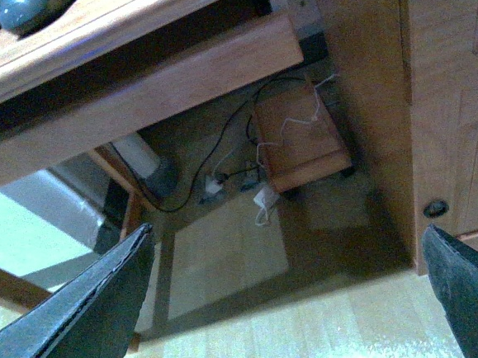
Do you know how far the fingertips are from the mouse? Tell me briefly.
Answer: Something like 14.2 inches.
